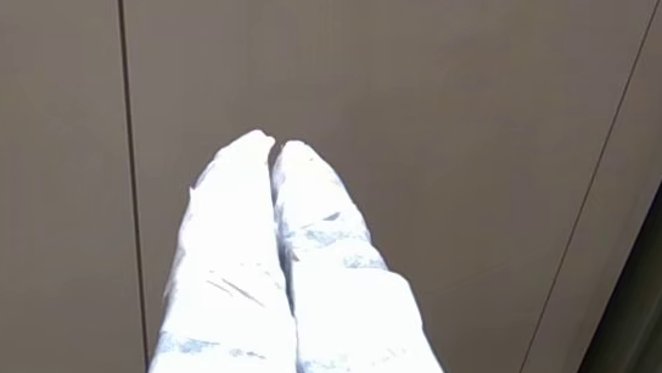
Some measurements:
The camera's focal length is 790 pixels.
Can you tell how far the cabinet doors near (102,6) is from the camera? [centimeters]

62.3 centimetres

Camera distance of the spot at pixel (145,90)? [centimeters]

67.0 centimetres

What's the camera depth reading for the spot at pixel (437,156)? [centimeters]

72.3 centimetres

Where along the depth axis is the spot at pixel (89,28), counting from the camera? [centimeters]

63.3 centimetres

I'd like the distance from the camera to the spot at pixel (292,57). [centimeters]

66.1 centimetres

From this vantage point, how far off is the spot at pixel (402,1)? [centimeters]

63.7 centimetres

